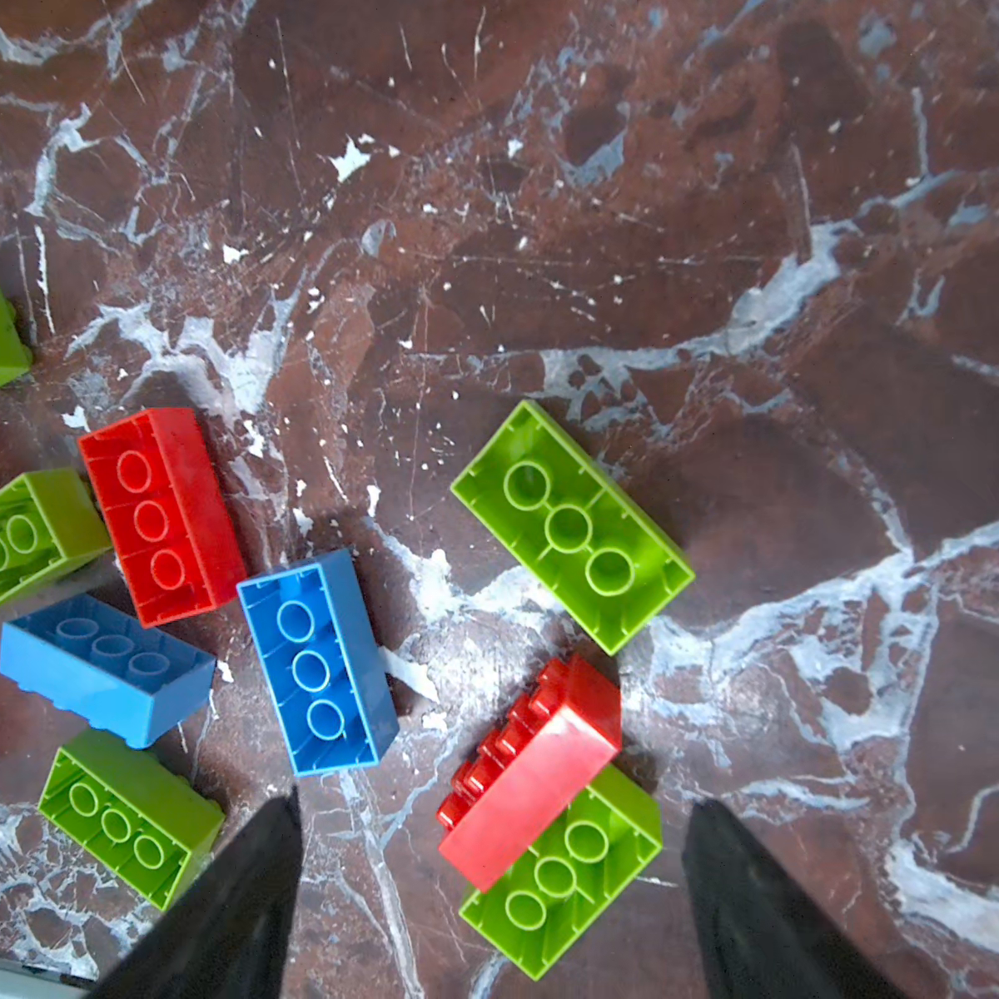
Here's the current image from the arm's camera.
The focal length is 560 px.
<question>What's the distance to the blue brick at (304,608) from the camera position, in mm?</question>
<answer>188 mm or so.</answer>
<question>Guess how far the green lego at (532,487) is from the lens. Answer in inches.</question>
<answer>It's roughly 6.4 in from the lens.</answer>
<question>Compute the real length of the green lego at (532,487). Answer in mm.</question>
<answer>I'd say 64 mm.</answer>
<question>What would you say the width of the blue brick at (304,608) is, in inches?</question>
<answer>1.5 in wide.</answer>
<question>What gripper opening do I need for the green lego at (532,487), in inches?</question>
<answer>I'd say 1.3 in.</answer>
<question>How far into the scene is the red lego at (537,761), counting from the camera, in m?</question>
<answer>Its depth is about 0.158 m.</answer>
